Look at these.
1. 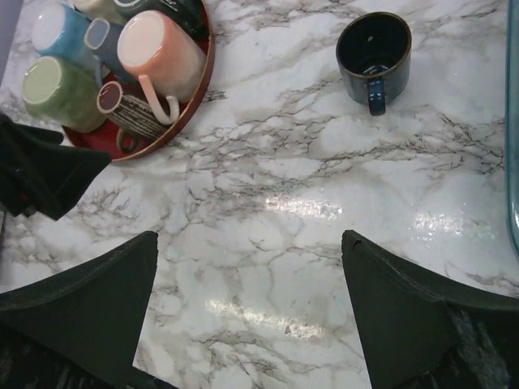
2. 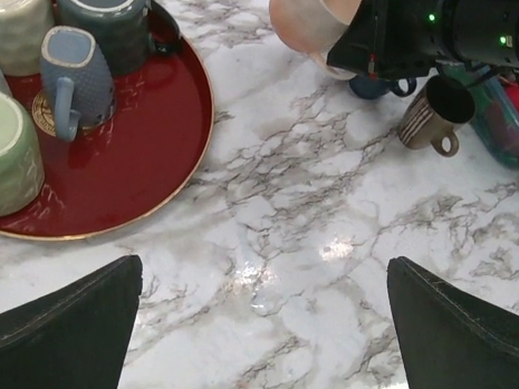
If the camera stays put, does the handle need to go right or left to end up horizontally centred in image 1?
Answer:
left
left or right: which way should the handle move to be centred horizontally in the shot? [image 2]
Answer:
right
